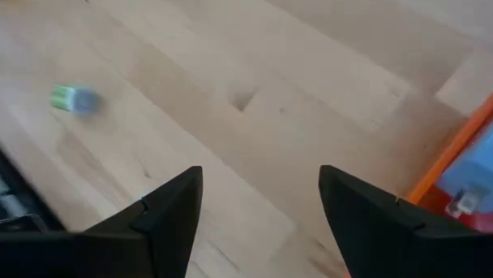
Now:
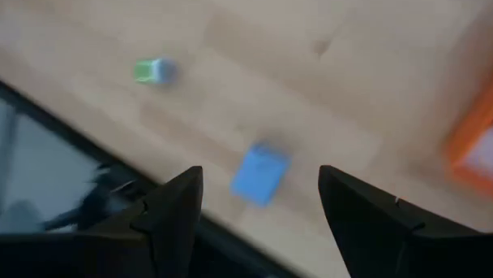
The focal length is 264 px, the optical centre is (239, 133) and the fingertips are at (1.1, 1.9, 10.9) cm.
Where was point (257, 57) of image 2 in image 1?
[177, 101]
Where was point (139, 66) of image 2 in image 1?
[58, 90]
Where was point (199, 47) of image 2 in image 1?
[124, 81]
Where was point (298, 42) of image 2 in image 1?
[221, 92]
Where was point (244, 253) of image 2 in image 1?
out of view
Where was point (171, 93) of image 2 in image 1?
[91, 124]
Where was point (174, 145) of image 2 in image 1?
[82, 182]
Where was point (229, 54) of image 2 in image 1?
[151, 93]
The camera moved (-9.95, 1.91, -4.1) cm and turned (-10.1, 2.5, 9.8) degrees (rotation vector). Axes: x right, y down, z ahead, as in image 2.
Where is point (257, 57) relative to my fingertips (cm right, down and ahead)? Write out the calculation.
In image 1: (177, 101)
Lens distortion: small
With the camera's turn undone = (177, 101) rotated by (10.1, -2.5, -9.8) degrees = (153, 65)
Parallax in x = 153 − 257 = -104 px
Pixels from centre = 153 − 239 = -86 px
Depth = (focal length × move right − pixels from centre × move ahead) ÷ parallax = (264 × (-9.95) − (-86) × (-4.1)) ÷ (-104) = (-2626.8 − 352.6) ÷ (-104) = -2979.4 ÷ (-104) = 28.6 cm
Right of the camera = (x − centre x) × depth ÷ focal length = (257 − 239) × 28.6 ÷ 264 = 2.0 cm
Down from the camera = (y − centre y) × depth ÷ focal length = (57 − 133) × 28.6 ÷ 264 = -8.2 cm
From the fingertips = (right, down, depth) − fingertips = (2.0, -8.2, 28.6) − (1.1, 1.9, 10.9) = (0.9, -10.1, 17.7) cm
If I closed now, would that point be between the fingertips? no
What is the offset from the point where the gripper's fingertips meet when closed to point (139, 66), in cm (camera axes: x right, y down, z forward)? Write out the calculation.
In image 1: (58, 90)
Lens distortion: small
With the camera's turn undone = (58, 90) rotated by (10.1, -2.5, -9.8) degrees = (24, 74)
Parallax in x = 24 − 139 = -115 px
Pixels from centre = 24 − 239 = -215 px
Depth = (focal length × move right − pixels from centre × move ahead) ÷ parallax = (264 × (-9.95) − (-215) × (-4.1)) ÷ (-115) = (-2626.8 − 881.5) ÷ (-115) = -3508.3 ÷ (-115) = 30.5 cm
Right of the camera = (x − centre x) × depth ÷ focal length = (139 − 239) × 30.5 ÷ 264 = -11.6 cm
Down from the camera = (y − centre y) × depth ÷ focal length = (66 − 133) × 30.5 ÷ 264 = -7.7 cm
From the fingertips = (right, down, depth) − fingertips = (-11.6, -7.7, 30.5) − (1.1, 1.9, 10.9) = (-12.7, -9.6, 19.6) cm
If I closed now, would that point be between the fingertips? no
